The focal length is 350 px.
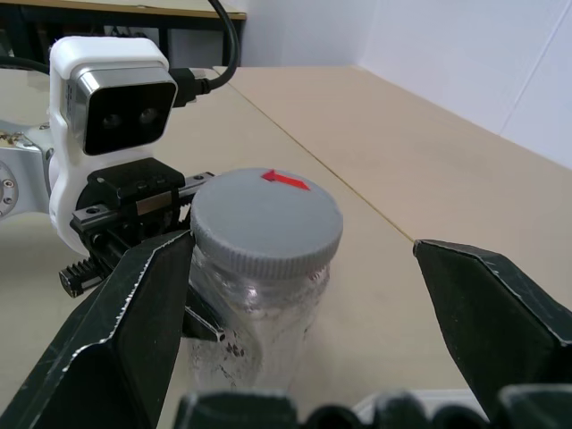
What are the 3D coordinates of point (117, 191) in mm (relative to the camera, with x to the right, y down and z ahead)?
(-70, -10, 150)

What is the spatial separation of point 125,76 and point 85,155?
4.4 cm

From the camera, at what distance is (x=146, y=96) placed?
0.148m

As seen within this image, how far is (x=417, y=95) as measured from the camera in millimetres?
736

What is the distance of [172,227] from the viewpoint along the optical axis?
0.182 m

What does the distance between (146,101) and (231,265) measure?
0.304ft

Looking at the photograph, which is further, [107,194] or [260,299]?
[107,194]

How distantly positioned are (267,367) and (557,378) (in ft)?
0.281

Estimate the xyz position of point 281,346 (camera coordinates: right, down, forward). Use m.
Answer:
(0.000, 0.044, 0.119)

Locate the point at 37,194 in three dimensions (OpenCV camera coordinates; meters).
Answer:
(-0.144, -0.012, 0.206)

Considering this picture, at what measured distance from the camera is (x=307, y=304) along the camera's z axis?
4.37 inches

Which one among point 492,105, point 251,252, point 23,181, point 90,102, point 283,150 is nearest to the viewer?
point 251,252

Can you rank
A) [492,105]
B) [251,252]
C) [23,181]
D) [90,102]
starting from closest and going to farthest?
[251,252], [90,102], [23,181], [492,105]

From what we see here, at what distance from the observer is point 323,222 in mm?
109

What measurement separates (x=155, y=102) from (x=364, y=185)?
30.7 centimetres

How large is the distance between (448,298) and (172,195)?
131mm

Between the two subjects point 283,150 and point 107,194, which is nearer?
point 107,194

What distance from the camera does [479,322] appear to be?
74 mm

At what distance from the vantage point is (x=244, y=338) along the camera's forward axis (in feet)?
0.379

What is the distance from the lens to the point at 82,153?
0.522 ft

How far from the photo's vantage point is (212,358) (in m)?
0.134

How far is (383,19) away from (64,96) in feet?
2.621

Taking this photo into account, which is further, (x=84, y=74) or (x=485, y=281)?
(x=84, y=74)
